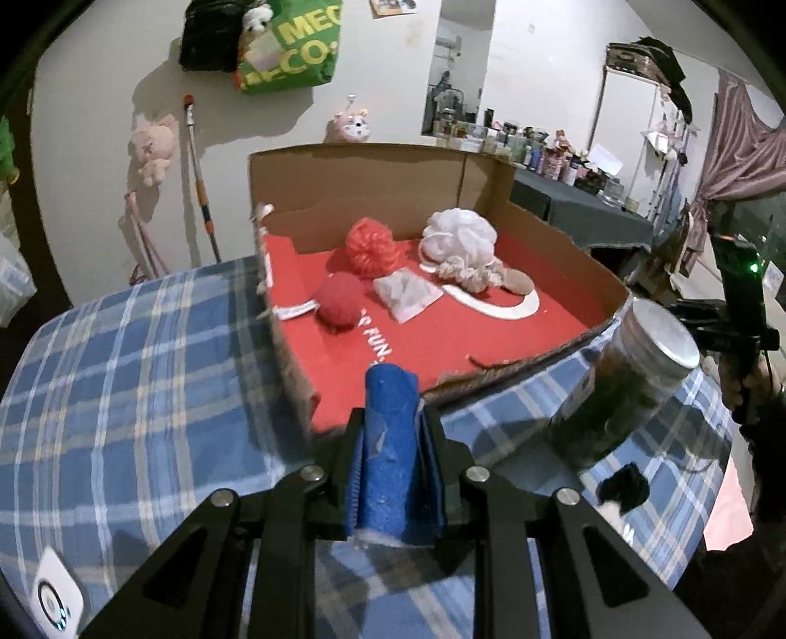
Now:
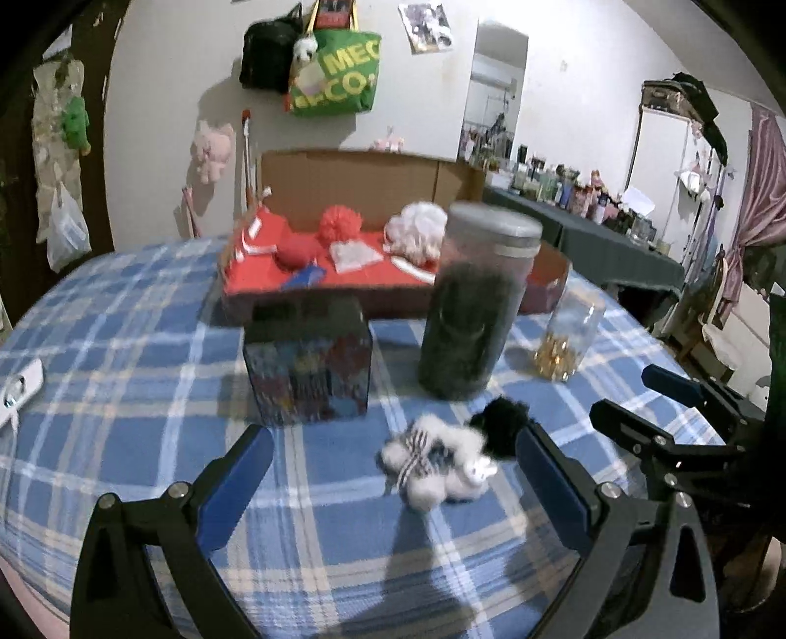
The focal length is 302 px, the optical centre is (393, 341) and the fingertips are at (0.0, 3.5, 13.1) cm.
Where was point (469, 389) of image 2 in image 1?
[596, 460]
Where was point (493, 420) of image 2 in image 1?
[626, 492]
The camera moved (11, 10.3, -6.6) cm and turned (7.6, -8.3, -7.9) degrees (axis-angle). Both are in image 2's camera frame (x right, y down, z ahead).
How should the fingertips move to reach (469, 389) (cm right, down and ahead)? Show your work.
In image 1: (596, 460)
Lens distortion: too large to triangulate
Estimated depth ~ 20.6 cm
Right of the camera ~ 5.3 cm
Down from the camera ~ 3.4 cm
Offset = (right, down, depth) - fingertips = (5.3, 3.4, 20.6) - (0.0, 3.5, 13.1) = (5.3, -0.1, 7.5) cm
Between the fingers? no
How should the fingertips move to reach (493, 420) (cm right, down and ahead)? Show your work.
In image 1: (626, 492)
Lens distortion: too large to triangulate
Estimated depth ~ 17.4 cm
Right of the camera ~ 6.1 cm
Down from the camera ~ 4.9 cm
Offset = (right, down, depth) - fingertips = (6.1, 4.9, 17.4) - (0.0, 3.5, 13.1) = (6.1, 1.4, 4.3) cm
Between the fingers? no
